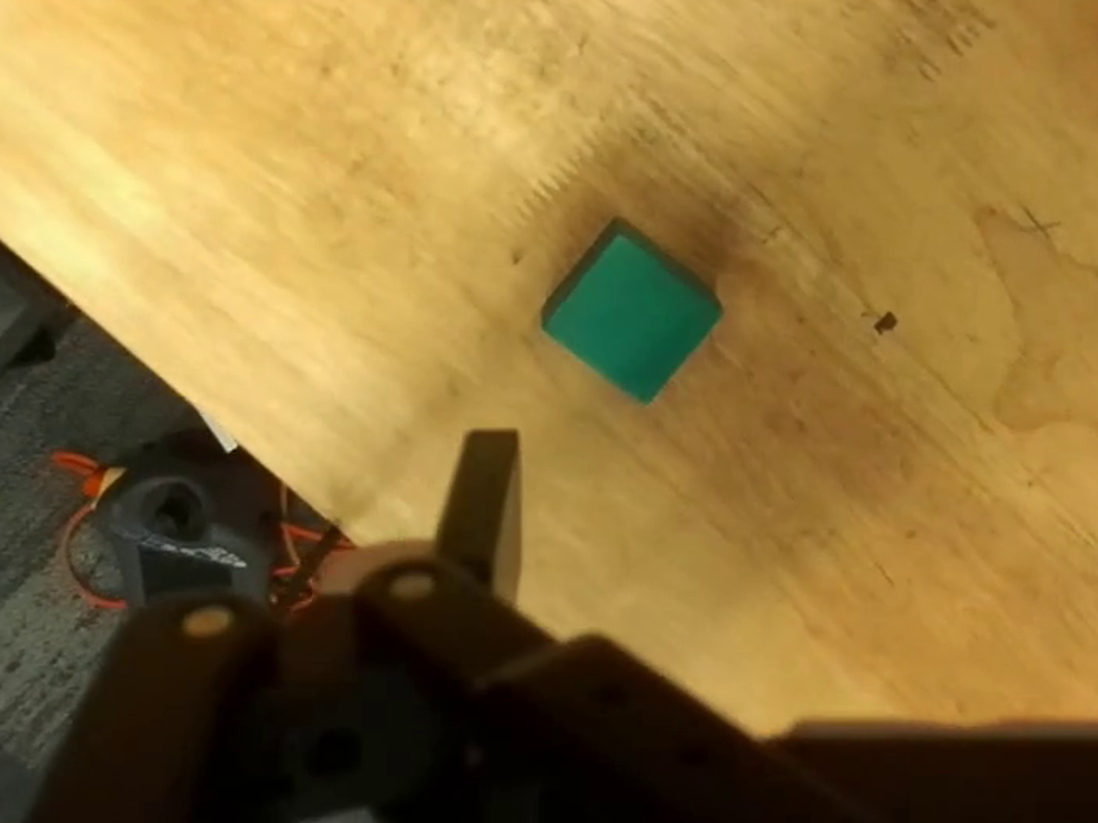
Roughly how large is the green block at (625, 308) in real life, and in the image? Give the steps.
Actual span ≈ 3.6 cm
Edges: (574, 267), (687, 357)
Span in pixels = sqrt((687 - 574)^2 + (357 - 267)^2) = 144 px
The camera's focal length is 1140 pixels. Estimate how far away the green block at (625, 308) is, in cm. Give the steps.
Distance = focal length * actual span / span in pixels = 1140 * 3.6 / 144 = 28.5 cm
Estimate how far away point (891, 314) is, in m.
0.310
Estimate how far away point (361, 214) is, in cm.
30.1
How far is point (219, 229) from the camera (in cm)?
30.1
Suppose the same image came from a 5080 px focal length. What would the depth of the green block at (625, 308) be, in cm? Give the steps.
Distance = focal length * actual span / span in pixels = 5080 * 3.6 / 144 = 127.0 cm
